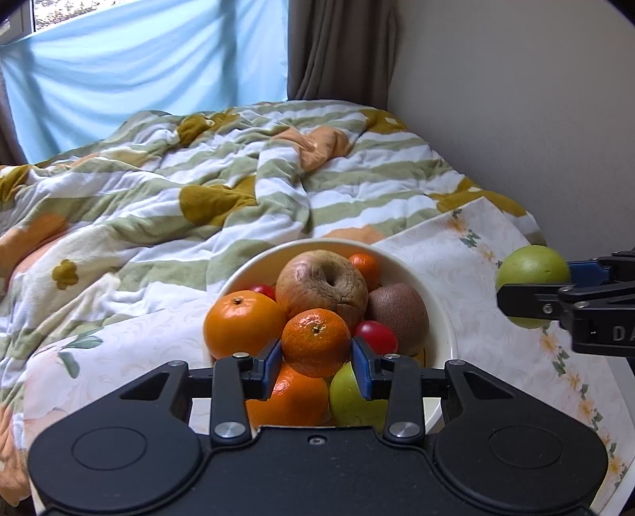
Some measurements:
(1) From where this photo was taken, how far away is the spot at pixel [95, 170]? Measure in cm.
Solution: approximately 56.2 centimeters
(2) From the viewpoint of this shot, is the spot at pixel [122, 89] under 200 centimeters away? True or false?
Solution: true
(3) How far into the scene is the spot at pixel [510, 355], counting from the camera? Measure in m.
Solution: approximately 0.240 meters
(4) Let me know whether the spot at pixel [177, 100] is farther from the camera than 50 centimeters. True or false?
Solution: true
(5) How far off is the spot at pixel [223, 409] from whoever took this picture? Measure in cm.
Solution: approximately 7.0 centimeters
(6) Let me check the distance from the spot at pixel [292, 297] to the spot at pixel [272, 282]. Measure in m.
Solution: approximately 0.068 meters
